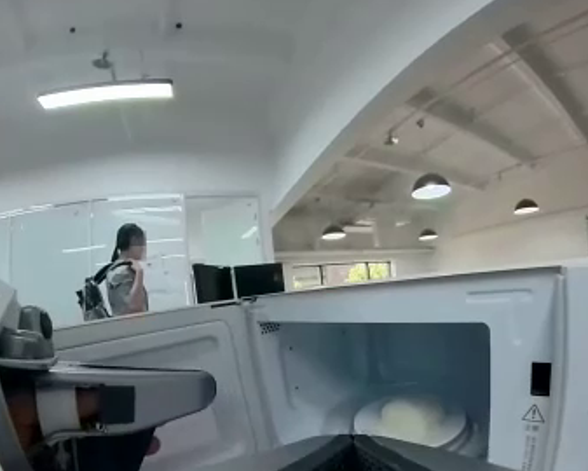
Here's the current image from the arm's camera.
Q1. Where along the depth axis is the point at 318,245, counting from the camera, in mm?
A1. approx. 5251 millimeters

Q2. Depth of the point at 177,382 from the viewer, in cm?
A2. approx. 14.2 centimeters

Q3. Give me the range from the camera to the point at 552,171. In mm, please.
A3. approx. 3577 millimeters

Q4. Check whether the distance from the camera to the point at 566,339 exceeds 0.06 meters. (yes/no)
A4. yes

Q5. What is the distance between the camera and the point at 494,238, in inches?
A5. approx. 173.6 inches

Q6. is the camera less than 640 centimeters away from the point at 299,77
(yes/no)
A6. yes

